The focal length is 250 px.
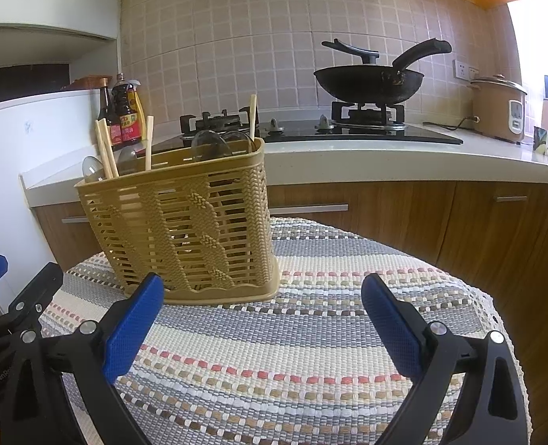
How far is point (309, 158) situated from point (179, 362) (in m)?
0.30

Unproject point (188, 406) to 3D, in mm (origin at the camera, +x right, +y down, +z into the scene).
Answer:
(-62, 141, 138)

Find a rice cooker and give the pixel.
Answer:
(498,107)

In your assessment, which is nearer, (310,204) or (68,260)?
(310,204)

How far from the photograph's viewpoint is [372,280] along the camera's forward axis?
0.10 m

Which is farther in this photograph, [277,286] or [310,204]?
[310,204]

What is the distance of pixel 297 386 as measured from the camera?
153 mm

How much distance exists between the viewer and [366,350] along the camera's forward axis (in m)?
0.17

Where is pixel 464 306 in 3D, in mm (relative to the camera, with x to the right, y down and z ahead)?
(192, 86, 179)

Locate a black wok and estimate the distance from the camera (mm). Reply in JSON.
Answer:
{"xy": [369, 78], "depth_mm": 453}

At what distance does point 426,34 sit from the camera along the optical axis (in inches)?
24.94

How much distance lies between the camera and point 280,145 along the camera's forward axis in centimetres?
38.6

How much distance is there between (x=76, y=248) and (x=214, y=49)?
81.9 centimetres

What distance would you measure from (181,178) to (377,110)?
22.38 inches

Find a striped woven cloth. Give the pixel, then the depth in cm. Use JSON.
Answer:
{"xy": [306, 349], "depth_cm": 18.2}

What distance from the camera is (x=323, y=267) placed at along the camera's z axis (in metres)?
0.27

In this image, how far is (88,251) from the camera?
0.46 metres

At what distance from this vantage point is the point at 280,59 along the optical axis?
0.75m

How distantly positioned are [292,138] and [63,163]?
27.11 inches

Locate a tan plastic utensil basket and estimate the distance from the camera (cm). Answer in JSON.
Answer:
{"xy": [190, 229], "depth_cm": 19.4}

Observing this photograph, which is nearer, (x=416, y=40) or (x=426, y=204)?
(x=426, y=204)
